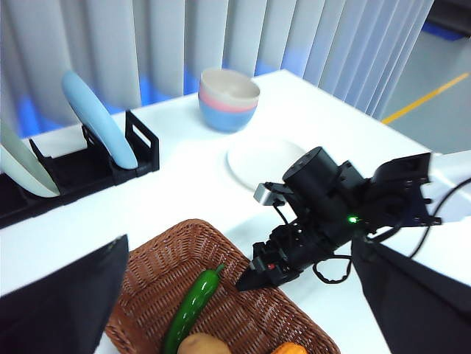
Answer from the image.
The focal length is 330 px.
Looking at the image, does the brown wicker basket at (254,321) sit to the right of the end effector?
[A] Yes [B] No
[A]
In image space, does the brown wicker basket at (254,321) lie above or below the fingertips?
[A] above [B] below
[B]
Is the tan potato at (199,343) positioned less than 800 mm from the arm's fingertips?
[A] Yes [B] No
[A]
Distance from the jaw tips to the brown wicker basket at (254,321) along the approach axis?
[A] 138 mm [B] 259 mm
[B]
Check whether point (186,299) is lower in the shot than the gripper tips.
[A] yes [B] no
[A]
